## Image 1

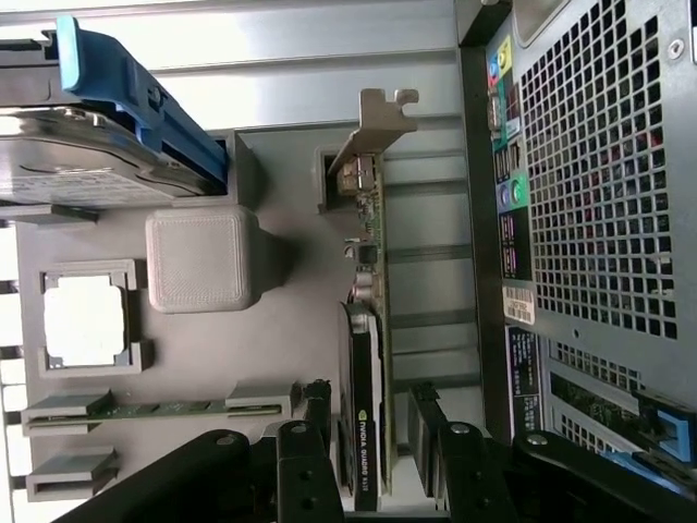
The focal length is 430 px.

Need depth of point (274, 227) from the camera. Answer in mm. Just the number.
256

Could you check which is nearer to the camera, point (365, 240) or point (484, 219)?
point (365, 240)

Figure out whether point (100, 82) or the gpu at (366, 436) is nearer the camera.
point (100, 82)

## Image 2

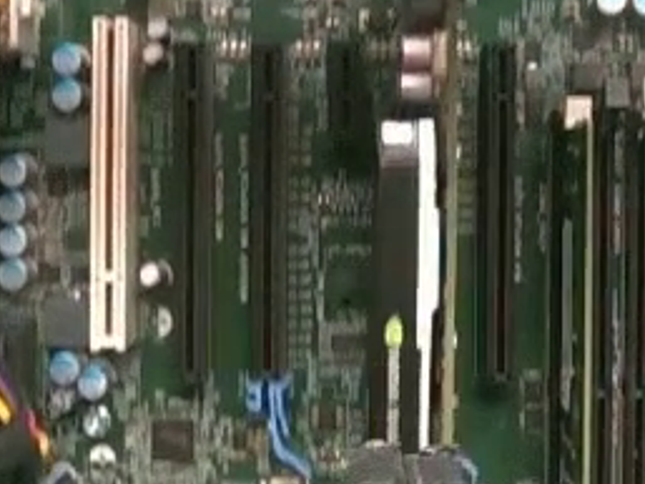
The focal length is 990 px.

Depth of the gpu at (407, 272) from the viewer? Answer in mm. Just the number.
191

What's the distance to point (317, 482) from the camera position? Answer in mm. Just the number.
274

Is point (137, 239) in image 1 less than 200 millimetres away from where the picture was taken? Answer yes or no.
no

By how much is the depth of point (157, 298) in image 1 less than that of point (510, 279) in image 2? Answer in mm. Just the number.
151

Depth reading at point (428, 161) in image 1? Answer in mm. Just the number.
259

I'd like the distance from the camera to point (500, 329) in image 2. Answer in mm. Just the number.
267

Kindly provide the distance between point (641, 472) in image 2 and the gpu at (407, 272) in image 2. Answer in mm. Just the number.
120

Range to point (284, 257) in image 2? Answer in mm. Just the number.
270

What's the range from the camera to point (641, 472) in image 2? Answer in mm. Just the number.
269

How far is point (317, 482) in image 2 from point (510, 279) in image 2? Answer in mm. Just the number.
76

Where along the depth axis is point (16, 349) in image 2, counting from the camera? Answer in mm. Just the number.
258

